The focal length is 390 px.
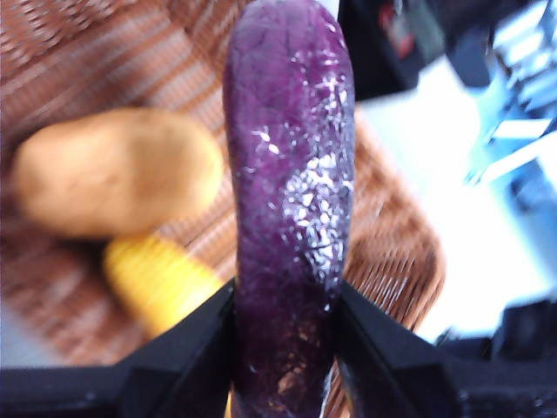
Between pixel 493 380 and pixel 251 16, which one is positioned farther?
pixel 251 16

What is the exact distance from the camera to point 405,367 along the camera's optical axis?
6.5 centimetres

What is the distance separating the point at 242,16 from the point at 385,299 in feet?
0.80

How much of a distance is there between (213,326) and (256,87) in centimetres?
5.4

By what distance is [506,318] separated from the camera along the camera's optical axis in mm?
389

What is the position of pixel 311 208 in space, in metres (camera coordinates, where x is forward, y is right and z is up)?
(0.087, 0.006, 0.000)

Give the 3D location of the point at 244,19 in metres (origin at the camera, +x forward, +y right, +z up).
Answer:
(0.086, -0.009, 0.041)

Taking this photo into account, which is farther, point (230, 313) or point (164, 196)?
point (164, 196)

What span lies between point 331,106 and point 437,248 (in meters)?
0.23

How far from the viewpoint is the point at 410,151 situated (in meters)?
0.53

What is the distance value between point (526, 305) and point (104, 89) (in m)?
0.41

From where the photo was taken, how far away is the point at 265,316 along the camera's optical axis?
0.09m

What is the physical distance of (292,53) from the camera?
82mm

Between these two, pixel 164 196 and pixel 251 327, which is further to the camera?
pixel 164 196

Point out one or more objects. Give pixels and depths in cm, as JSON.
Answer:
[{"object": "dark purple eggplant", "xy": [291, 165], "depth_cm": 8.4}]

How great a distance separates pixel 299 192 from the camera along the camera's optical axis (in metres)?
0.09

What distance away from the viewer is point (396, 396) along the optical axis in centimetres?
6.5

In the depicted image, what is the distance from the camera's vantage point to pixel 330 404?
236 millimetres
